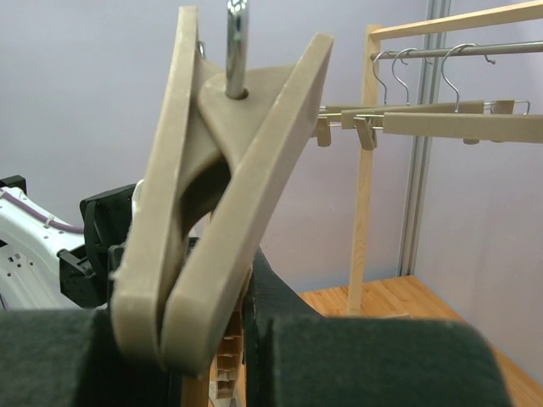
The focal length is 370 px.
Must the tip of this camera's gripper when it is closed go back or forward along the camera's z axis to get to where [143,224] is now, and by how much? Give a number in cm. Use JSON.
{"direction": "back", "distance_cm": 8.3}

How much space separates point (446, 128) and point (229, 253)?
45.0 cm

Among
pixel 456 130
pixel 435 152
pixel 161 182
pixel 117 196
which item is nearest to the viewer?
pixel 161 182

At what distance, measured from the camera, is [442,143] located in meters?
0.85

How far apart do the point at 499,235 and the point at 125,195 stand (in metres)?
0.69

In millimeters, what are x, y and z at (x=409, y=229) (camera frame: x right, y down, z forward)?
(356, 67, 973)

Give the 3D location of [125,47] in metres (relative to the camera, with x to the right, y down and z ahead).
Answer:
(-0.282, -0.304, 0.683)

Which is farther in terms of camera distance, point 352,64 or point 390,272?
point 390,272

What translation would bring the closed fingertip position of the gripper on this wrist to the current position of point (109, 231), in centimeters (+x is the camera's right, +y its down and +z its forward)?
(-14.6, 1.0, 20.5)

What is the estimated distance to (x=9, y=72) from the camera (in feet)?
2.12

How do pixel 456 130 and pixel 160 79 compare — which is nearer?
pixel 456 130

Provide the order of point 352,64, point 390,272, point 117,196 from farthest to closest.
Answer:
point 390,272
point 352,64
point 117,196

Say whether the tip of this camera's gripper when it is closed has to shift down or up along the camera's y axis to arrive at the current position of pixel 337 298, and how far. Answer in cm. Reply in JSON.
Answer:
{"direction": "down", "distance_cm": 21.7}

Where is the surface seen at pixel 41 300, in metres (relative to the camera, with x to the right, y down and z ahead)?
(-0.336, 0.142, 0.507)

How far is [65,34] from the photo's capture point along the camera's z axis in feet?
2.13

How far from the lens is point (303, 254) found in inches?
36.92

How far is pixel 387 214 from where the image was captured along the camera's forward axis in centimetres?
96.2

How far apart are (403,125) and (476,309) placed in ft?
1.72

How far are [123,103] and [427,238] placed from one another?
777 mm

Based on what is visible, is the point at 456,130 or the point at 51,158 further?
the point at 51,158

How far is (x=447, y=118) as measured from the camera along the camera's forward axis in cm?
44.3

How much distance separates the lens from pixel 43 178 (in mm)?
724

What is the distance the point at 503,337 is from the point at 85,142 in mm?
921

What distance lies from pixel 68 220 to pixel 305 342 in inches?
33.72

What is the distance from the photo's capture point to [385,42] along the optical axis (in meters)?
0.70

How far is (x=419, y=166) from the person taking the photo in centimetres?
91.4

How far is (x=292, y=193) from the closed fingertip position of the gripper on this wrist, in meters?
0.73
